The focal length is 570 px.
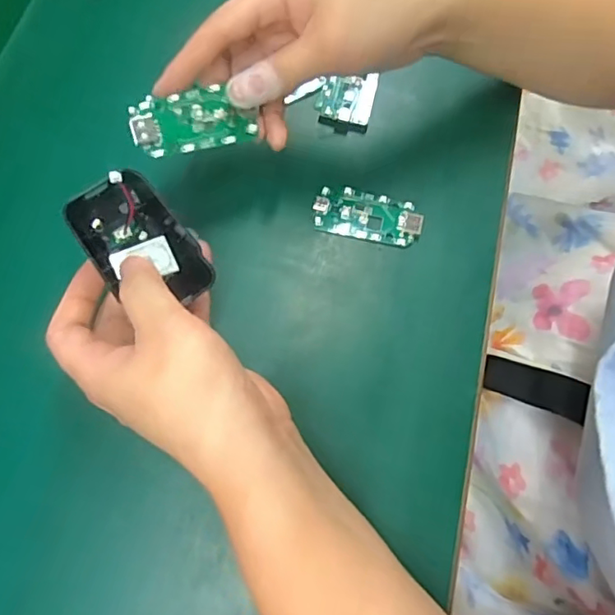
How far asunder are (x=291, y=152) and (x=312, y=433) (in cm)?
17.7

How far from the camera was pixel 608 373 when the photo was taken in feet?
0.766

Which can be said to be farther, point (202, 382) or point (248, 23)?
point (248, 23)

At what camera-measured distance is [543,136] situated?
518 millimetres

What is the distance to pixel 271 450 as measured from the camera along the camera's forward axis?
211mm

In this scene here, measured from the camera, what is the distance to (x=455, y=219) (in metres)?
0.339

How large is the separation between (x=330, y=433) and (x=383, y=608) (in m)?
0.097

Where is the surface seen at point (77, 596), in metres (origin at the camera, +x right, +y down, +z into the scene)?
(-0.110, 0.137, 0.273)

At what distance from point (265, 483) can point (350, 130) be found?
243 millimetres

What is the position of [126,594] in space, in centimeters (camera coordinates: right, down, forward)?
(-8.7, 13.7, 27.5)

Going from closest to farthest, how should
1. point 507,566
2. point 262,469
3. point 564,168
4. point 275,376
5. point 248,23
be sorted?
point 262,469 < point 248,23 < point 275,376 < point 507,566 < point 564,168

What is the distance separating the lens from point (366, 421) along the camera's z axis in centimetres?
29.9

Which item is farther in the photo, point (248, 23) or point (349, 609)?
point (248, 23)

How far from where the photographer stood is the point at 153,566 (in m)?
0.281

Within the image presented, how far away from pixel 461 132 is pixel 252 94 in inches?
5.99

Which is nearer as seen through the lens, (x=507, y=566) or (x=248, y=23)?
(x=248, y=23)

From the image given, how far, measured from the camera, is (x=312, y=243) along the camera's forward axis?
336 millimetres

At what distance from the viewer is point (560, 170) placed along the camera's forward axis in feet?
1.670

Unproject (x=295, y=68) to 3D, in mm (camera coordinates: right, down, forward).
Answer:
(-6, -119, 275)

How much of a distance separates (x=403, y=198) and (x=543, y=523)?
204 mm

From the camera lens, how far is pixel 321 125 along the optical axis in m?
0.365

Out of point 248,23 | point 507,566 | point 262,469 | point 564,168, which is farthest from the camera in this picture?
point 564,168

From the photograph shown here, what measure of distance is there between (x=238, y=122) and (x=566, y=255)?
24.3 cm
